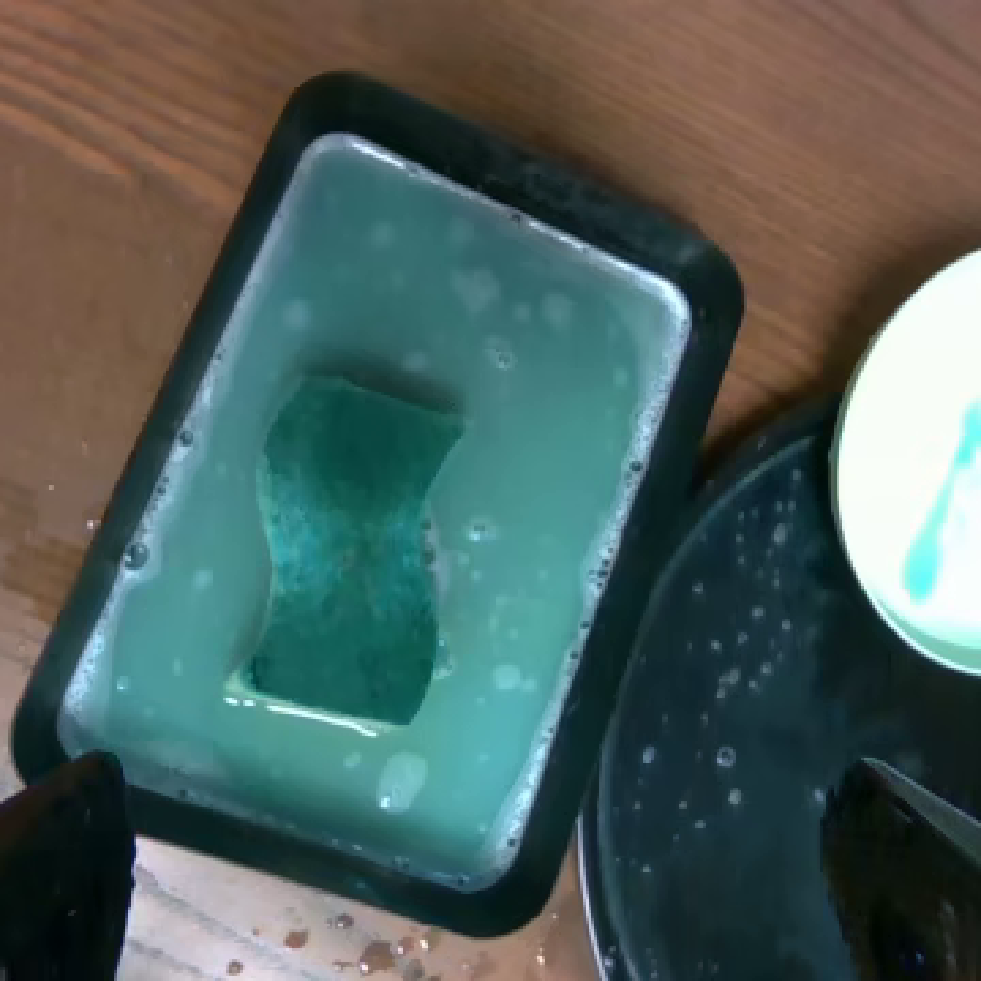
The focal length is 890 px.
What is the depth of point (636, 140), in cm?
38.9
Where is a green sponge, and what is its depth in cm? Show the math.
Pixel: (355, 448)
Endpoints: (331, 708), (366, 391)
Span in pixels = sqrt((366 - 331)^2 + (708 - 391)^2) = 319 px
True span ≈ 11.3 cm
Depth = focal length * true span / span in pixels = 890 * 11.3 / 319 = 31.5 cm
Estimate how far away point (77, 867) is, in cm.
8.4
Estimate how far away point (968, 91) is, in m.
0.433
